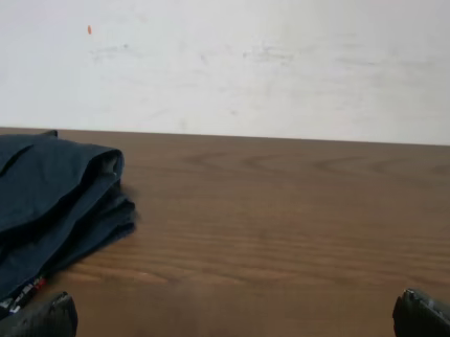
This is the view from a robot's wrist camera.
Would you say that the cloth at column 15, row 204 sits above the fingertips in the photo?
Yes.
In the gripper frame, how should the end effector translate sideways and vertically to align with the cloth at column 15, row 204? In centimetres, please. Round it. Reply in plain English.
Aligning the claw with the cloth at column 15, row 204 in gripper coordinates takes 19 centimetres left and 7 centimetres down.
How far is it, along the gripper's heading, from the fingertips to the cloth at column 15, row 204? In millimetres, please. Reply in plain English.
Along where the gripper points, the separation between its tips and the cloth at column 15, row 204 is 183 millimetres.
